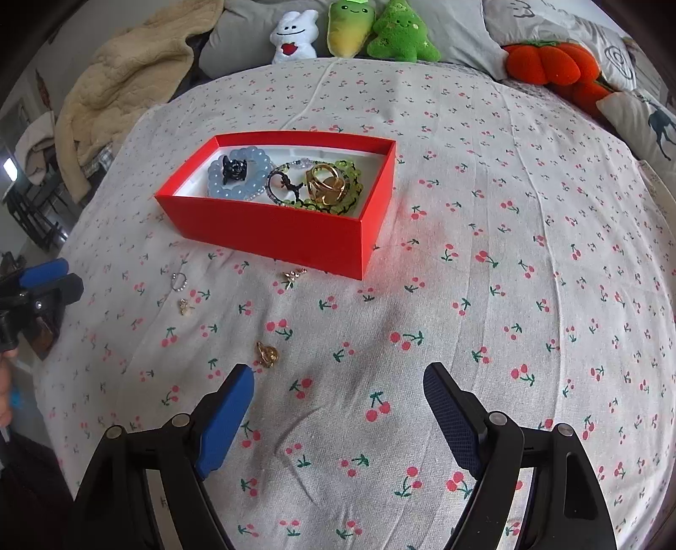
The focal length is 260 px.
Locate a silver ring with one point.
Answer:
(178,281)

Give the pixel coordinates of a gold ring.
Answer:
[267, 353]

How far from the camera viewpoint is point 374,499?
0.10m

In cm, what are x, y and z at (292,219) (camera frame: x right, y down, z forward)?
(-2.6, -4.4, 14.0)

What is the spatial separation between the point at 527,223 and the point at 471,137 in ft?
0.48

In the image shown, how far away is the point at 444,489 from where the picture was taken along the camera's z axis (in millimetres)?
98

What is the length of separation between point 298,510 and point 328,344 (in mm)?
99

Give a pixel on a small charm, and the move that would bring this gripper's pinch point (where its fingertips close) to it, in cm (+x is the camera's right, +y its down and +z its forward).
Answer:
(293, 275), offset (-3.2, -5.1, 4.4)

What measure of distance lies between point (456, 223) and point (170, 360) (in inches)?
9.42

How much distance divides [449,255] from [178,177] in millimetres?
232

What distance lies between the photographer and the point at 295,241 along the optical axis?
0.519 feet

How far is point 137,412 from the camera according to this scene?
0.429 feet

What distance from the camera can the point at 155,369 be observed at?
149 millimetres

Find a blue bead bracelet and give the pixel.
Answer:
(262, 163)

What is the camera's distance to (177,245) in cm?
20.4

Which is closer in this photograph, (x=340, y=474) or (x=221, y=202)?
(x=340, y=474)

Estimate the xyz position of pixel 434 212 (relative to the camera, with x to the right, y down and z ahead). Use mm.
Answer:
(77, -69, 193)

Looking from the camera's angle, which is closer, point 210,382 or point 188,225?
point 210,382

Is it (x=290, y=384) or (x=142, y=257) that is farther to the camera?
(x=142, y=257)

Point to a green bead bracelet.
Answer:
(352, 181)

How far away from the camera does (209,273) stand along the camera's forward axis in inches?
7.34

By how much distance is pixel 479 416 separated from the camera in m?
0.07

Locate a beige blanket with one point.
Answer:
[123, 80]
